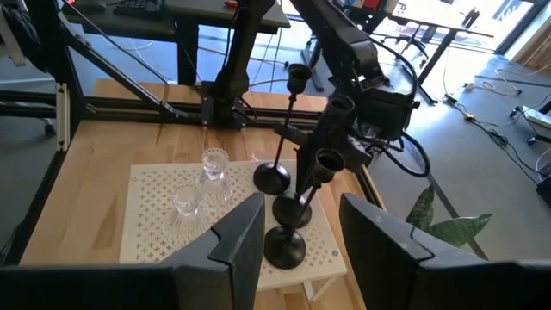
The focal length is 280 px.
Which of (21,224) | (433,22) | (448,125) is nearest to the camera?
(21,224)

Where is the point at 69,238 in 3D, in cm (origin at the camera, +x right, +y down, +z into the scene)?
(-39.0, 15.5, 50.9)

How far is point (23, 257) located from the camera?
473 mm

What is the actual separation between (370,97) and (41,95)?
792mm

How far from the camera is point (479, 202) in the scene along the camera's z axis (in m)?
2.167

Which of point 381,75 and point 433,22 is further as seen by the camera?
point 433,22

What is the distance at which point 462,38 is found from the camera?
4430mm

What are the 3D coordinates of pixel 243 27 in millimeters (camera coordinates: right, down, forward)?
(-79, -269, 584)

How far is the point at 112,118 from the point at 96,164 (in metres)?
0.153

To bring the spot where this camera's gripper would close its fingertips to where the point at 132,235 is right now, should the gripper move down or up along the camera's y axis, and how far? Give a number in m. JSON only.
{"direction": "down", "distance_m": 0.094}

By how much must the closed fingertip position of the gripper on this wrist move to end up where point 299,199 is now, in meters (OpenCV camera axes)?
(0.020, 0.055, 0.359)

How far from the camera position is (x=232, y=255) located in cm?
6.0

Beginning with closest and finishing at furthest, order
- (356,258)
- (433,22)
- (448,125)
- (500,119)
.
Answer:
(356,258) < (433,22) < (448,125) < (500,119)

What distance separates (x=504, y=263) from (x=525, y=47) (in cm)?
599.4

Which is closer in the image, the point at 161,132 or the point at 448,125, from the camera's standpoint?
the point at 161,132

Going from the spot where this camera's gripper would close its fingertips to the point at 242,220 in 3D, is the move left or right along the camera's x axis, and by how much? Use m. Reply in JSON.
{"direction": "left", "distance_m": 0.021}

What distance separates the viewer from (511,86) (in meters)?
3.973

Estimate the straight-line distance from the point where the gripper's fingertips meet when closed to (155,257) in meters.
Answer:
0.345

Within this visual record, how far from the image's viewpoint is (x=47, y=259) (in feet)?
1.571

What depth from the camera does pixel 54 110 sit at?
2.233ft

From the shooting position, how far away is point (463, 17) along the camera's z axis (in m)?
2.845

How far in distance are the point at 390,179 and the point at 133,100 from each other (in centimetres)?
186.6

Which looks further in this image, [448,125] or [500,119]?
[500,119]

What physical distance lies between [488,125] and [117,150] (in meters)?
3.635

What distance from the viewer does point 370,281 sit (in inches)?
3.11

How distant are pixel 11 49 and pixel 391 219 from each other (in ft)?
6.013

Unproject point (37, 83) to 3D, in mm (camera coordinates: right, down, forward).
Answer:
(-1537, -455, 1742)
